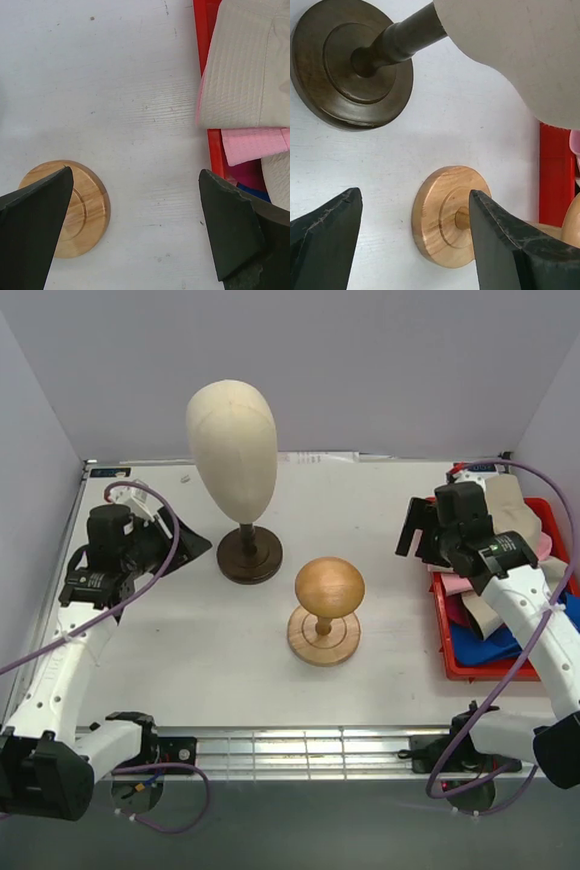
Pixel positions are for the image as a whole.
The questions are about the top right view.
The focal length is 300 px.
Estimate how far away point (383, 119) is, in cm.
37.4
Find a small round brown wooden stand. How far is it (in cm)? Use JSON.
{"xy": [442, 217], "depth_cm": 42.7}
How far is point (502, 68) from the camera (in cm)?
16.9
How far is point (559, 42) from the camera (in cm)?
12.6
